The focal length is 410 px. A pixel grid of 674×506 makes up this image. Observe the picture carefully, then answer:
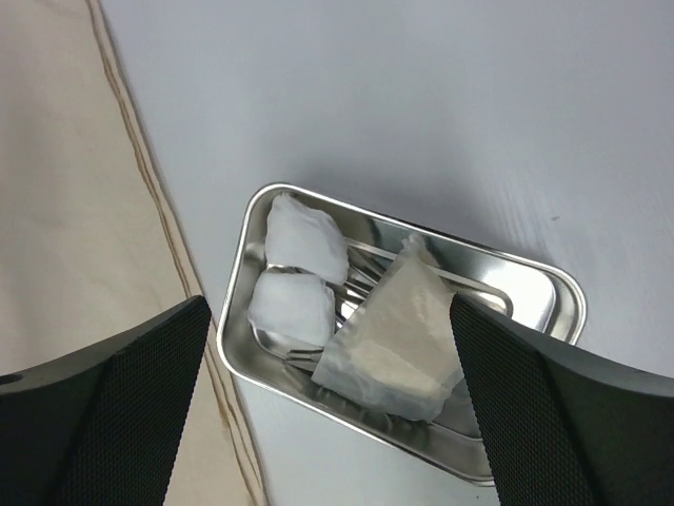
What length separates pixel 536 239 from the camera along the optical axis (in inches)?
11.21

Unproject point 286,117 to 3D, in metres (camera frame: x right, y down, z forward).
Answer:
(-0.037, -0.109, 0.334)

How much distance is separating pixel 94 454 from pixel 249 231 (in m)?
0.24

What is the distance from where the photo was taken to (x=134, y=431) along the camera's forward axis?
9.4cm

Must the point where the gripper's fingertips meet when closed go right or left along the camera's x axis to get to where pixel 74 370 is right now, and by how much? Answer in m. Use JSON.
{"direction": "left", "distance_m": 0.051}

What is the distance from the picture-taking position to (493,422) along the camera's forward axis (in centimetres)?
11.2

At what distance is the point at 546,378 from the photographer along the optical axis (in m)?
0.08

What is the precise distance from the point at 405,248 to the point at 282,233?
9.3 cm

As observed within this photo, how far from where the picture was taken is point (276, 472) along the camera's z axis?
36.8 cm

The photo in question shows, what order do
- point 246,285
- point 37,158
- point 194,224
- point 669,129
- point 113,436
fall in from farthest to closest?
1. point 37,158
2. point 194,224
3. point 246,285
4. point 669,129
5. point 113,436

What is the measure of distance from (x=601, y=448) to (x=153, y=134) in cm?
39.9

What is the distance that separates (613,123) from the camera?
26.3 cm

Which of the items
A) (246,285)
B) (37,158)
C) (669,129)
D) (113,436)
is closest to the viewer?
(113,436)

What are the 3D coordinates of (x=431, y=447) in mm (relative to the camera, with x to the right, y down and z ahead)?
(73, 145, 300)

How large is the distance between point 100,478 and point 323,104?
0.29m

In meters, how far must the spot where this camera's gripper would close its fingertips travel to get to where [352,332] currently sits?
0.15

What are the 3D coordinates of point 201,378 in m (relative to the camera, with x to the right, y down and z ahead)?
(-0.121, 0.118, 0.377)

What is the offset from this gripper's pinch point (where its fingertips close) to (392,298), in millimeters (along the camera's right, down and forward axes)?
(43, 13, 138)

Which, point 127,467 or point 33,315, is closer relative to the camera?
point 127,467

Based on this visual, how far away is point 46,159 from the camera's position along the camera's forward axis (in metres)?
0.41

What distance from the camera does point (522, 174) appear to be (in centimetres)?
28.3

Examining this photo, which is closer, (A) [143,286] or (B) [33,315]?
(A) [143,286]

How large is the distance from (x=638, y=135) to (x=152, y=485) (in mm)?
319

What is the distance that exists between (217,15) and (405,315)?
0.29 metres

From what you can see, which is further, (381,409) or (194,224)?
(194,224)

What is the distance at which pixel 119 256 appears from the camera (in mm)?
396

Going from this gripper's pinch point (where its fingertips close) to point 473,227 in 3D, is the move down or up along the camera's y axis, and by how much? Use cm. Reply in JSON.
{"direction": "up", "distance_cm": 3.8}
